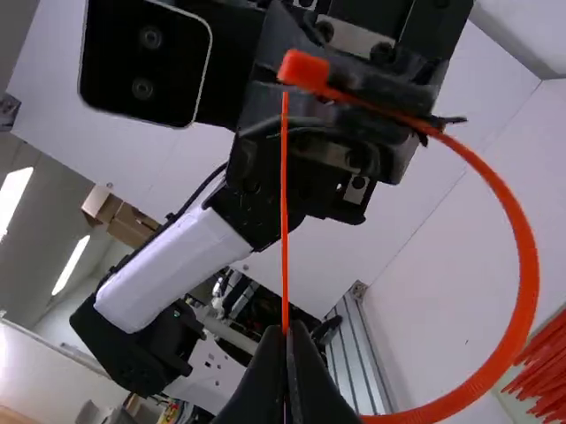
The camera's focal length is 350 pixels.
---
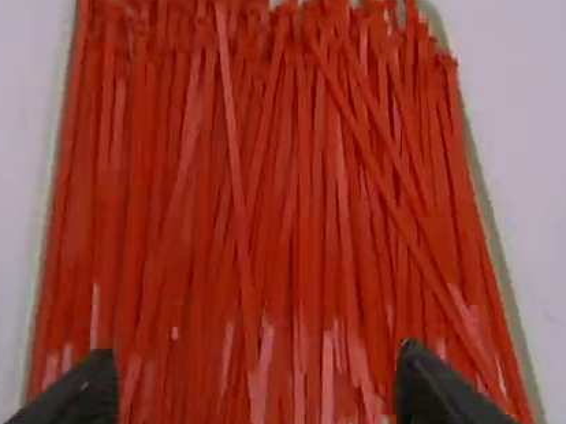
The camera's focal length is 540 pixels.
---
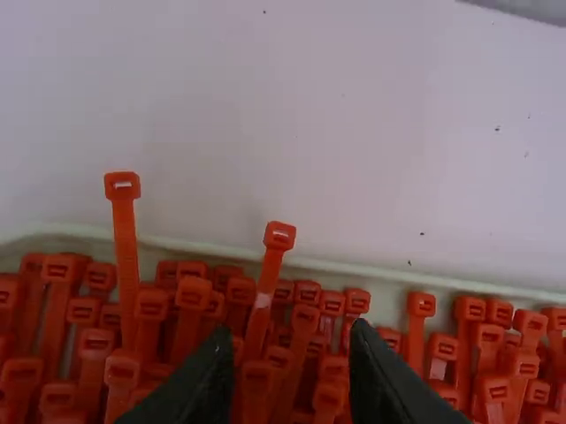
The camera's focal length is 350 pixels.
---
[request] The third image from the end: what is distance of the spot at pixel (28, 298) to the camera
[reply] Around 378.7 cm.
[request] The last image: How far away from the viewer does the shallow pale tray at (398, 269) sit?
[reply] Roughly 13.6 cm.
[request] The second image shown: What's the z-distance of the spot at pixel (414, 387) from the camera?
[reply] Approximately 8.6 cm.
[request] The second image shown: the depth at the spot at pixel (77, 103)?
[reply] Roughly 30.8 cm from the viewpoint.
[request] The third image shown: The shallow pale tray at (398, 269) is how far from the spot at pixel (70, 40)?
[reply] Just about 15.2 cm.
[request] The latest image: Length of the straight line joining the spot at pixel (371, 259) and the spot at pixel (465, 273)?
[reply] It's about 4.2 cm.
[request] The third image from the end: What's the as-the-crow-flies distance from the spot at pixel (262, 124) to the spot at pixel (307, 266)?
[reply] It comes to 80.2 cm.
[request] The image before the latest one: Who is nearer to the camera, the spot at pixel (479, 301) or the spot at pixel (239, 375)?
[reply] Closer: the spot at pixel (239, 375)
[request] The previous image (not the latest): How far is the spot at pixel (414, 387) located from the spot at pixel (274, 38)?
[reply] 30.4 cm
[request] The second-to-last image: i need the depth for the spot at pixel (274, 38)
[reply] 35.3 cm from the camera.
